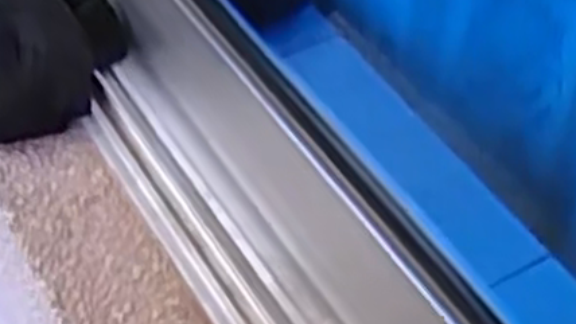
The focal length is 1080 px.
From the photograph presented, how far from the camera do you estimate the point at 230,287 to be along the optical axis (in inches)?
20.44

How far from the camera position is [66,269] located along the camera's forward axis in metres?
0.544

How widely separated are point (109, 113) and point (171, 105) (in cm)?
3.5

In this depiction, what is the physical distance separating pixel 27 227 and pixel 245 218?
0.116m

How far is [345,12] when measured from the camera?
0.662 m

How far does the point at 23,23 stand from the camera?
59.0cm

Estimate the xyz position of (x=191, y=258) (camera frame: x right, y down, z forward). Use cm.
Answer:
(-4.8, 4.8, 53.5)

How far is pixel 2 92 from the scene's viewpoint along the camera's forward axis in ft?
1.920

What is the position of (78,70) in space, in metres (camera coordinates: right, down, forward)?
(-0.115, -0.050, 0.591)

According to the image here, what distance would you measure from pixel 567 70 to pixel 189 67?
0.682 feet

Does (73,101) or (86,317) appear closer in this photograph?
(86,317)

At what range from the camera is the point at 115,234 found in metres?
0.553

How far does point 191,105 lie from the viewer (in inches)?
23.62

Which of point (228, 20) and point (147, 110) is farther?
point (147, 110)

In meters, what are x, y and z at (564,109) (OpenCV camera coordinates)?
(0.154, -0.029, 0.599)

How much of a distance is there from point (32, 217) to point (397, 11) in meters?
0.237

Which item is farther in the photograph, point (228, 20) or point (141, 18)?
point (141, 18)

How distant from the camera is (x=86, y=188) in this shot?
0.573 m

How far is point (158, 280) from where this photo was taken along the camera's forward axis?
1.747 ft

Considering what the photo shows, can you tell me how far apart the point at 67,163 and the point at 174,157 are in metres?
0.060

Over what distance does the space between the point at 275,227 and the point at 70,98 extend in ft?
0.456
